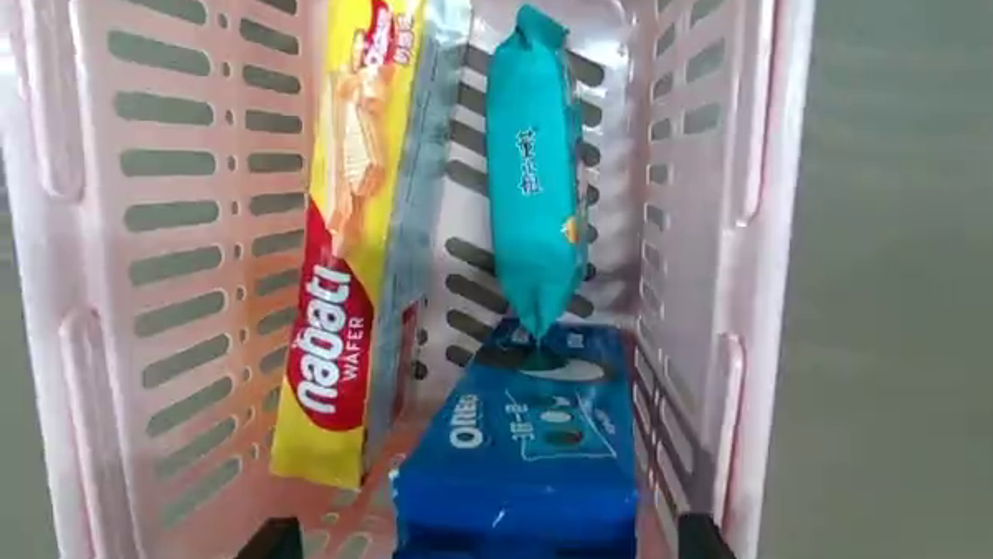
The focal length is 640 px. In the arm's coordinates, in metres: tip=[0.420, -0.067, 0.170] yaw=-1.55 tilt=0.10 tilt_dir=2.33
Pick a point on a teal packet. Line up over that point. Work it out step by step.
Teal packet: at (537, 169)
Spot straight below the gripper: (495, 519)
Gap right in the picture: about 0.002 m
Gap up in the picture: about 0.085 m
Picture right, in the arm's axes = (cos(yaw), sin(yaw)) = (cos(-1.55), sin(-1.55)) = (0.021, -1.000)
Picture up, in the arm's axes = (-sin(yaw), cos(yaw)) = (1.000, 0.021)
Move = gap right * picture right + gap up * picture up = 0.002 * (0.021, -1.000) + 0.085 * (1.000, 0.021) = (0.085, 0.000) m
Goal = tip + move = (0.420, -0.067) + (0.085, 0.000) = (0.505, -0.067) m
Distance to move = sqrt(0.085^2 + 0.000^2) = 0.085 m
Lined up already (within 0.02 m)? 0.085 >= 0.02, so no
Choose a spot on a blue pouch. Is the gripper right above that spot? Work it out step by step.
Blue pouch: at (521, 531)
Spot straight below the gripper: (495, 519)
Gap right in the picture: about 0.006 m
Gap up in the picture: about -0.001 m
Picture right, in the arm's axes = (cos(yaw), sin(yaw)) = (cos(-1.55), sin(-1.55)) = (0.021, -1.000)
Picture up, in the arm's axes = (-sin(yaw), cos(yaw)) = (1.000, 0.021)
Move = gap right * picture right + gap up * picture up = 0.006 * (0.021, -1.000) + (-0.001) * (1.000, 0.021) = (-0.001, -0.006) m
Goal = tip + move = (0.420, -0.067) + (-0.001, -0.006) = (0.419, -0.073) m
Distance to move = sqrt((-0.001)^2 + (-0.006)^2) = 0.006 m
Lined up (within 0.02 m)? 0.006 < 0.02, so yes
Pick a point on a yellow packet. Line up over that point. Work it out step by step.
Yellow packet: at (356, 212)
Spot straight below the gripper: (495, 519)
Gap right in the picture: about -0.056 m
Gap up in the picture: about 0.070 m
Picture right, in the arm's axes = (cos(yaw), sin(yaw)) = (cos(-1.55), sin(-1.55)) = (0.021, -1.000)
Picture up, in the arm's axes = (-sin(yaw), cos(yaw)) = (1.000, 0.021)
Move = gap right * picture right + gap up * picture up = -0.056 * (0.021, -1.000) + 0.070 * (1.000, 0.021) = (0.069, 0.057) m
Goal = tip + move = (0.420, -0.067) + (0.069, 0.057) = (0.489, -0.010) m
Distance to move = sqrt(0.069^2 + 0.057^2) = 0.089 m
Lined up already (within 0.02 m)? 0.089 >= 0.02, so no
